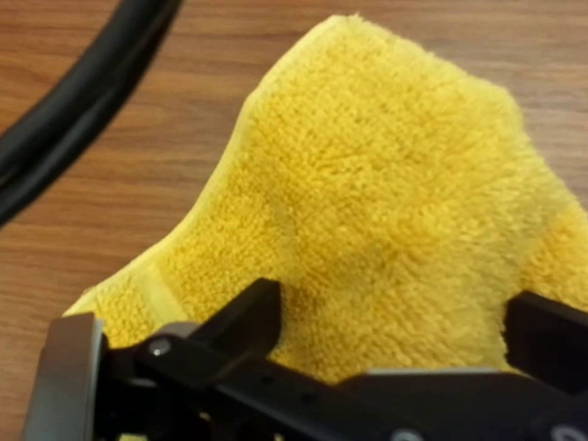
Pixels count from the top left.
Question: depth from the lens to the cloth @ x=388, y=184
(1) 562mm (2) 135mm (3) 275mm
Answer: (2)

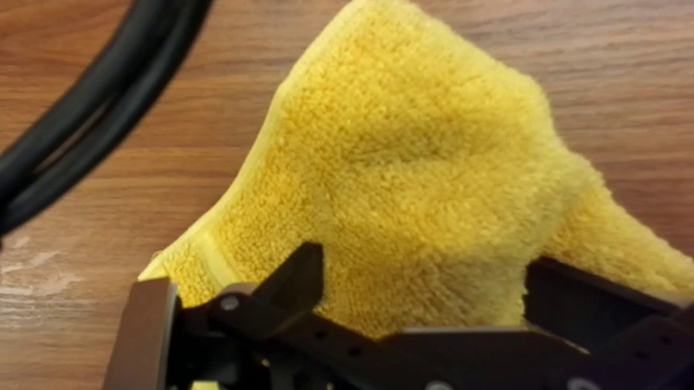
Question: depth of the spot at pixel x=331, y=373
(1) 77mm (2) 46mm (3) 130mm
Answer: (1)

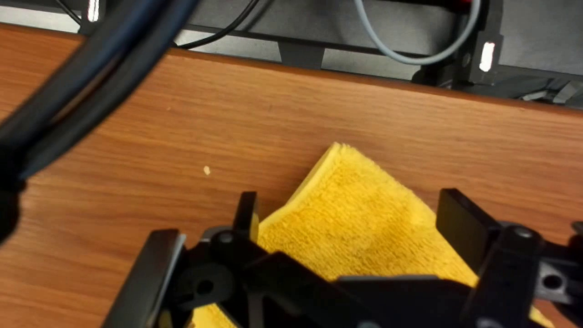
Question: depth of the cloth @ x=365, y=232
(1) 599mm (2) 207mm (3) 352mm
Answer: (2)

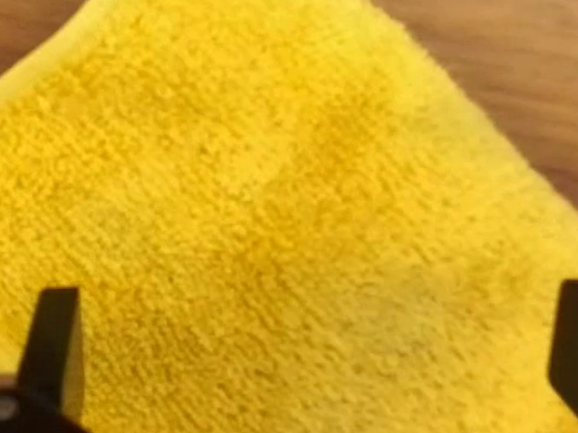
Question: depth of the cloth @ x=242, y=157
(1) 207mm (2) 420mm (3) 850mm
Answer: (1)

